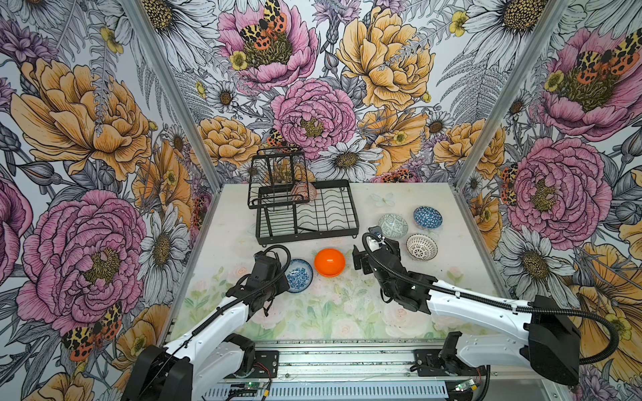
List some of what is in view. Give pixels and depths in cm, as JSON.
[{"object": "dark blue patterned bowl", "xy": [428, 217], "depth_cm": 109.0}]
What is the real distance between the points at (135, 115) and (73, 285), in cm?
47.7
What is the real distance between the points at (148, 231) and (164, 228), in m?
0.078
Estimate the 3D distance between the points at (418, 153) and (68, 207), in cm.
115.9
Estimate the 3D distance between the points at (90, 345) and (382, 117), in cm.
111.9
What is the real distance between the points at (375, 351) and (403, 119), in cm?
84.6
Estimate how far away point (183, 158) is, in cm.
99.1
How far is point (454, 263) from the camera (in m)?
0.968
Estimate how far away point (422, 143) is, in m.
1.103
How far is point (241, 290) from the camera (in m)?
0.626
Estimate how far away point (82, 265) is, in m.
0.582
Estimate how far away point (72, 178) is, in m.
0.560
